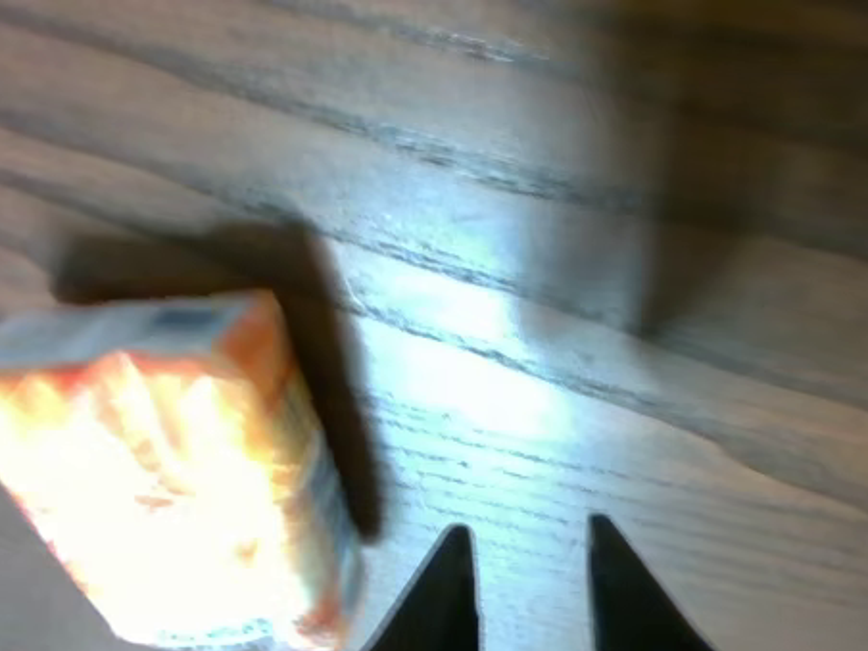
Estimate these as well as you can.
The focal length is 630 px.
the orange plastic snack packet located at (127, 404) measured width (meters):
0.052
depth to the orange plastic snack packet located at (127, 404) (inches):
3.8
